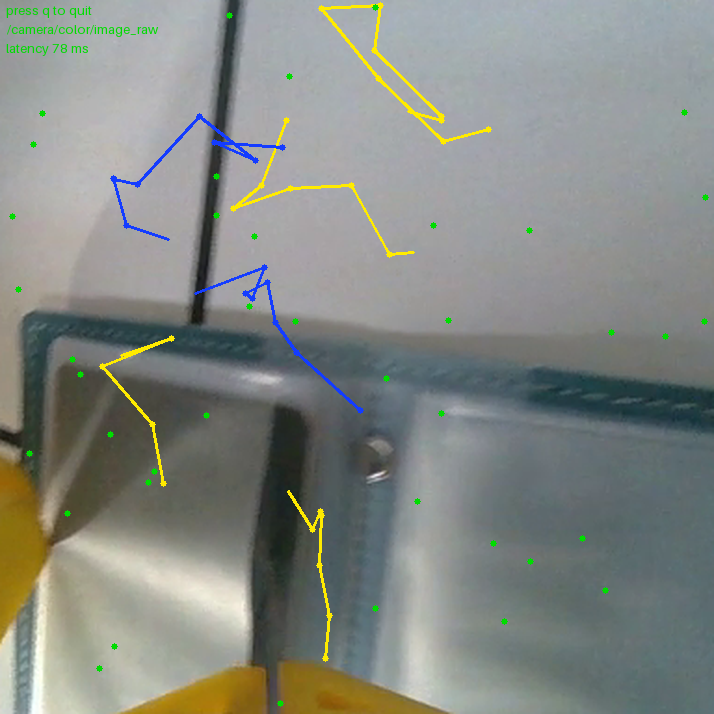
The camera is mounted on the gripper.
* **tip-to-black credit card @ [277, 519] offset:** Right 0 centimeters, up 1 centimeter, forward 3 centimeters
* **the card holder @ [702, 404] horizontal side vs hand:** Right
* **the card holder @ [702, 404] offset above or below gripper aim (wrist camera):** Up 4 centimeters
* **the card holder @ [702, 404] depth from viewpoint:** 8 centimeters
